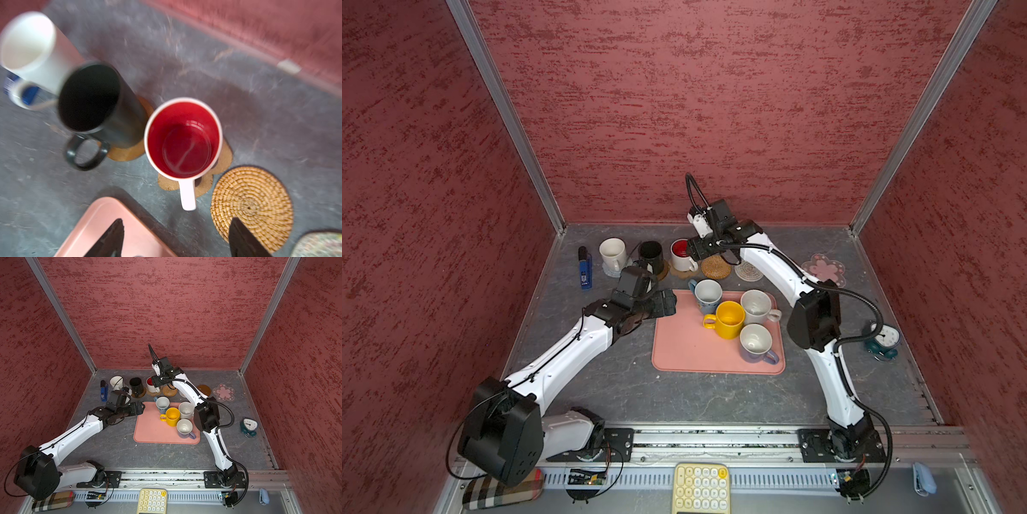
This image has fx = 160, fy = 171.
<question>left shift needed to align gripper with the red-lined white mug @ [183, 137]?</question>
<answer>no</answer>
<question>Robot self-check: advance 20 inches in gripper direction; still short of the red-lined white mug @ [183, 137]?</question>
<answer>no</answer>
